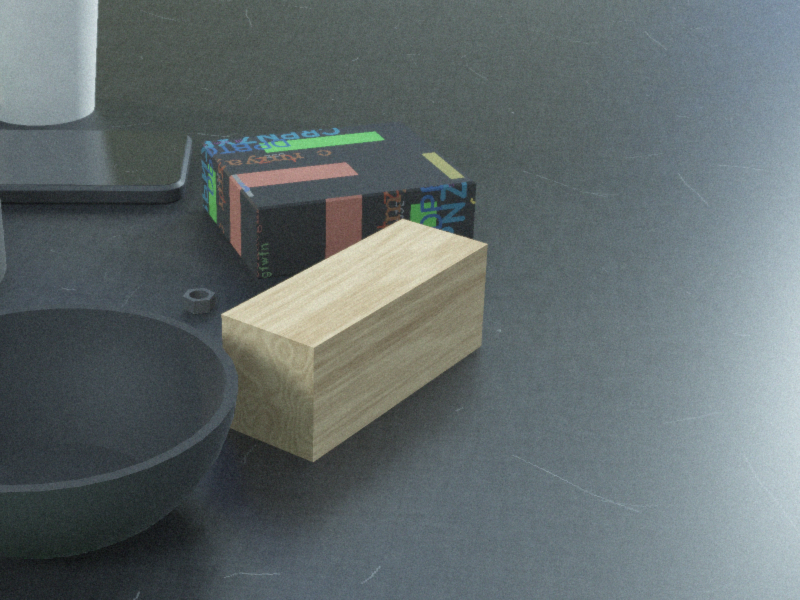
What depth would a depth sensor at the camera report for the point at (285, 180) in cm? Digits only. 53.1
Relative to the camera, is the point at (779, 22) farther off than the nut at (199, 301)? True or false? True.
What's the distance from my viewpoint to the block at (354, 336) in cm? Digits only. 41.1
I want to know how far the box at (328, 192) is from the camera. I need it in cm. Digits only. 52.2
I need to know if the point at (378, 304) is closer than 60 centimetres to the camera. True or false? True.
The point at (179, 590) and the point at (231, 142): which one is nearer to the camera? point at (179, 590)
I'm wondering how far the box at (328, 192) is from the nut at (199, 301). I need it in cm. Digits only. 6.5
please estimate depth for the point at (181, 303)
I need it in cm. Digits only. 50.0
